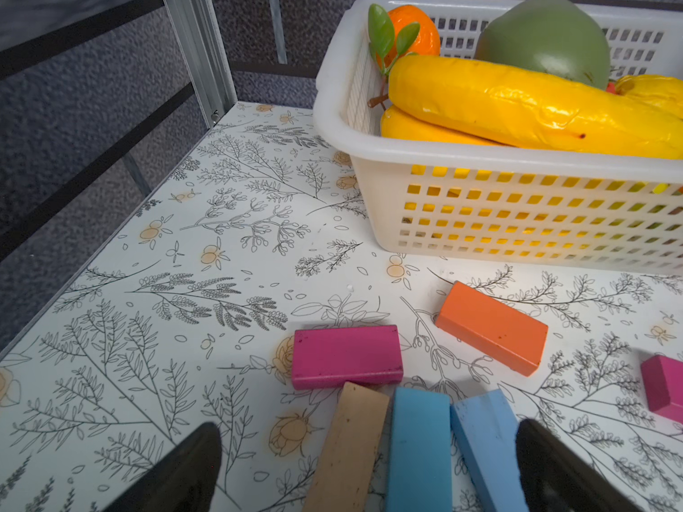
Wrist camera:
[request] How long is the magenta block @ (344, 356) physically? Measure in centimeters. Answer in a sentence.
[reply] The longest visible dimension of the magenta block @ (344, 356) is 6.0 cm.
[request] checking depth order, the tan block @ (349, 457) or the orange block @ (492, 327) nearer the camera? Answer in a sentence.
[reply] In the depth comparison of the tan block @ (349, 457) and the orange block @ (492, 327), the closer one is the tan block.
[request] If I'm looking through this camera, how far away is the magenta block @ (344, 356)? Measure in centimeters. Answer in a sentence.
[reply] The picture puts the magenta block @ (344, 356) at a depth of 16.7 cm.
